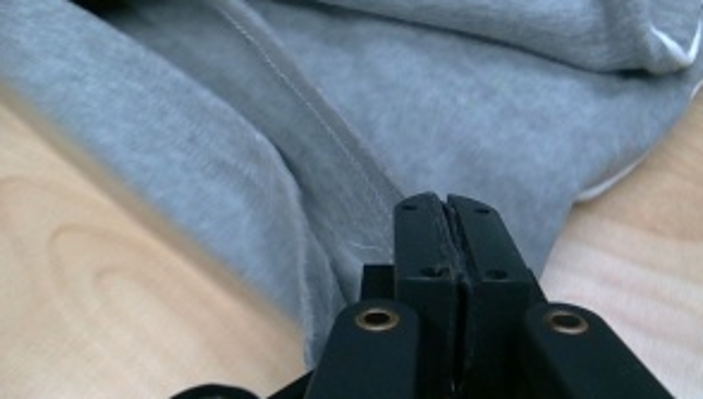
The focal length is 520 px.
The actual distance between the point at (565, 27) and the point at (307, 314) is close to 119 millimeters.
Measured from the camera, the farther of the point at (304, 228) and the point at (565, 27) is the point at (565, 27).
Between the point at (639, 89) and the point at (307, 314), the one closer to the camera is the point at (307, 314).
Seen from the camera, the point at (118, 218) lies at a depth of 161 millimeters.
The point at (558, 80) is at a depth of 166 millimeters.
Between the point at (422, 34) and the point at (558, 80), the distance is 49 millimeters.
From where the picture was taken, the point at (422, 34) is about 181 millimeters away.
